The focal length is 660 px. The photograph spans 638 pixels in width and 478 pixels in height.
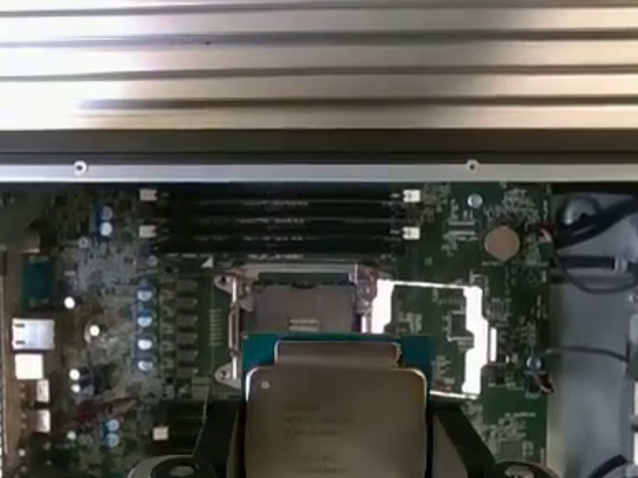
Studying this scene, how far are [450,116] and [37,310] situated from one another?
0.849 ft

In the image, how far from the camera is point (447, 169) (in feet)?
0.765

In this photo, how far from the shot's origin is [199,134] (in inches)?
8.95

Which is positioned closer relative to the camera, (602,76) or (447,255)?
(602,76)

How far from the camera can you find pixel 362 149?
0.755 feet

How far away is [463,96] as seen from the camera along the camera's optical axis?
226 millimetres

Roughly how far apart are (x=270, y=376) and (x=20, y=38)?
15.0 cm

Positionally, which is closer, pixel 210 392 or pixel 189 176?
pixel 189 176

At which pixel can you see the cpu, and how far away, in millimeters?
(334, 442), 155 millimeters

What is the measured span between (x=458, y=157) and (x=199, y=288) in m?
0.199

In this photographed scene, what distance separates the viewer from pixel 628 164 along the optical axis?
0.771 ft

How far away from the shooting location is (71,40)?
0.219 metres

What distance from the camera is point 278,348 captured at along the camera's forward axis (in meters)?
0.161

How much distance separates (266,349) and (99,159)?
10.9 centimetres

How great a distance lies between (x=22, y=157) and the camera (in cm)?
22.7

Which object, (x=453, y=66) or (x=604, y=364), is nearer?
(x=453, y=66)

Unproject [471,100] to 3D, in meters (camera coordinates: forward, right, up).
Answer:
(0.226, 0.052, 0.048)

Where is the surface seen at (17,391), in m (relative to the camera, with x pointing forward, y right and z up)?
(0.357, -0.169, -0.085)
